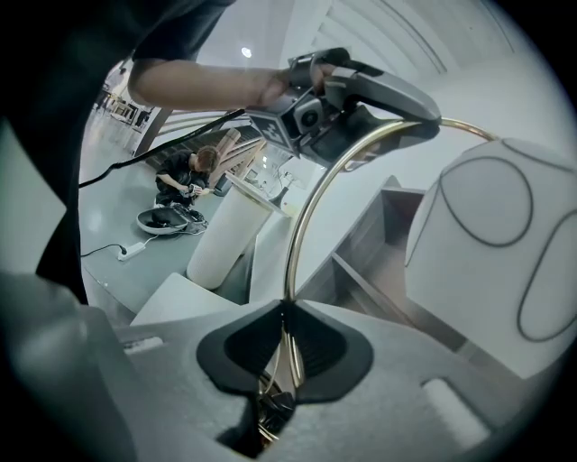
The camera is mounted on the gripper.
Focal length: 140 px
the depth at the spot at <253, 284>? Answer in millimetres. 1112 mm
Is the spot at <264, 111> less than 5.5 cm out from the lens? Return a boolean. False
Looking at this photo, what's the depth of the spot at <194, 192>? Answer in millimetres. 1232 mm
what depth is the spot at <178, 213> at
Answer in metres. 1.092 m
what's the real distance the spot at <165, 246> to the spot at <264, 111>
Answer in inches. 48.4 in
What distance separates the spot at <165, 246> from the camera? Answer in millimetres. 848 mm
